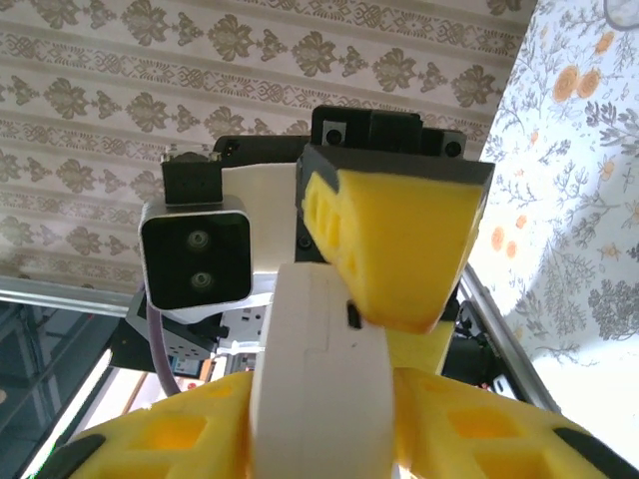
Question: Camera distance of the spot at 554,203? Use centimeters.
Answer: I'd say 42.4 cm.

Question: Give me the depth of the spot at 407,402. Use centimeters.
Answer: Estimated at 8.0 cm.

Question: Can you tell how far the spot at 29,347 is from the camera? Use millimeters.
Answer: It's roughly 3430 mm from the lens.

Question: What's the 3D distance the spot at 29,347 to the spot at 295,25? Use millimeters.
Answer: approx 4027 mm

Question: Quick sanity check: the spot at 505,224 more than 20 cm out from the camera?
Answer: Yes.

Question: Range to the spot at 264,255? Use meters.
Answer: Somewhere near 0.182 m.

